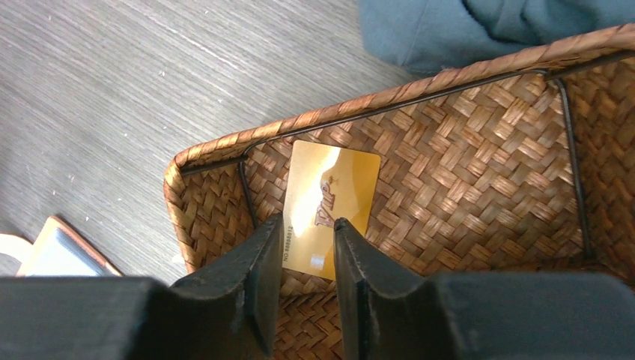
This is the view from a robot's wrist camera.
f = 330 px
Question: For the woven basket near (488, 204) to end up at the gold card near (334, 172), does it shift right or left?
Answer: left

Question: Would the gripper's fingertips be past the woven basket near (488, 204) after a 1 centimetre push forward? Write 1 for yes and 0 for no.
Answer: 0

